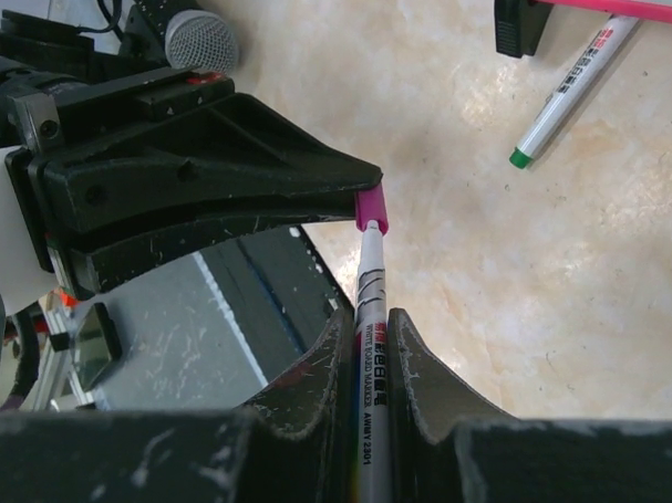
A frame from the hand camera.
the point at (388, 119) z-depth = 11.1 in
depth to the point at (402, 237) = 11.3 in
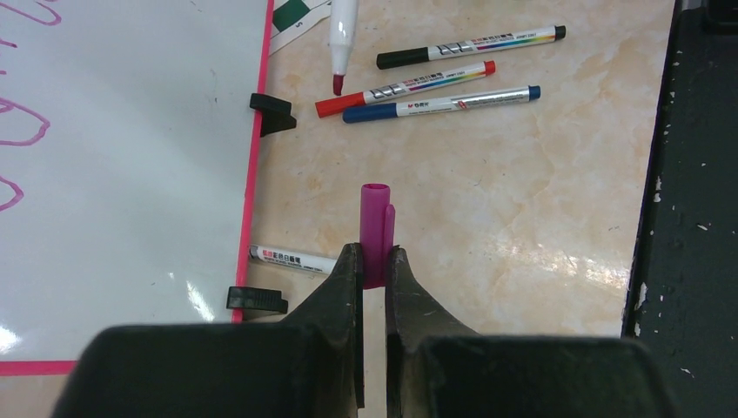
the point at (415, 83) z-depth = 11.2 in
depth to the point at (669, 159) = 8.7 in
